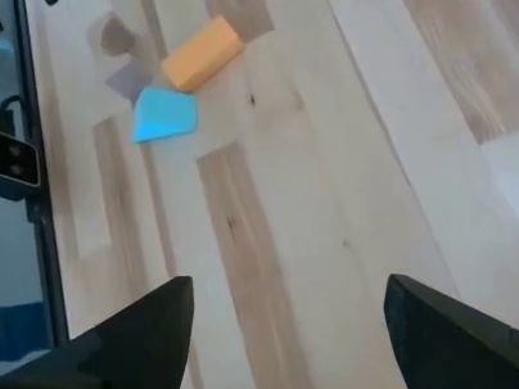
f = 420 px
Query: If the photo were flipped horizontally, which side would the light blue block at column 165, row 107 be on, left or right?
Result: right
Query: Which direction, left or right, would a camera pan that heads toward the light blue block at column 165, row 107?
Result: left
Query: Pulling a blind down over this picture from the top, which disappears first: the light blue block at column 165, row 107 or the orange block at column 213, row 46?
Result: the orange block
